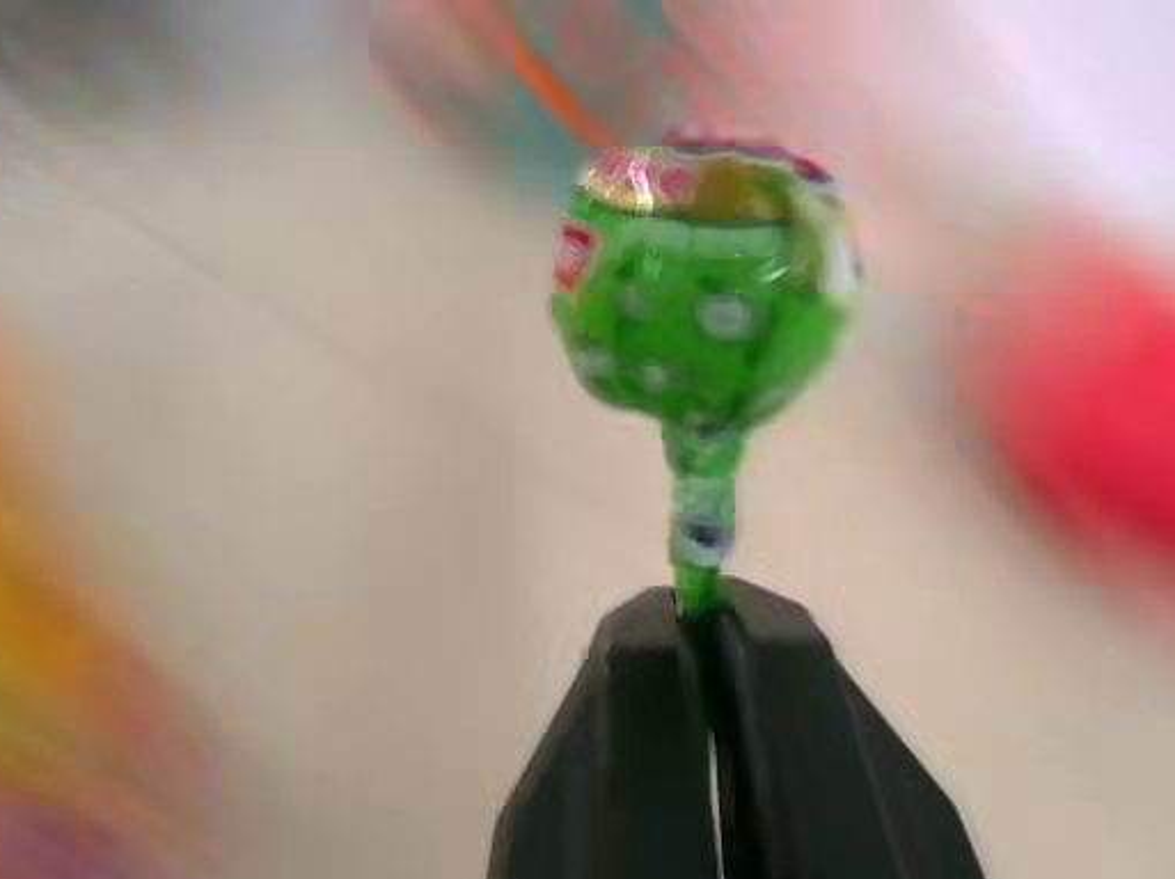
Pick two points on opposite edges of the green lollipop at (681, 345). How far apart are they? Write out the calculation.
Real size ≈ 2.5 cm
Endpoints: (556, 280), (789, 402)
Apparent size = √((789 − 556)² + (402 − 280)²) = 263 px
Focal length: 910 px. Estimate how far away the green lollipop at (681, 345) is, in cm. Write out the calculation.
Distance from the camera = focal length × real size ÷ apparent size = 910 × 2.5 ÷ 263 = 8.7 cm
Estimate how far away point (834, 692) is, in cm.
7.2
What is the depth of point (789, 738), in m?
0.07
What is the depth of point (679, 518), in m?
0.09
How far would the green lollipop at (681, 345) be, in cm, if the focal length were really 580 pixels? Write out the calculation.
Distance from the camera = focal length × real size ÷ apparent size = 580 × 2.5 ÷ 263 = 5.5 cm
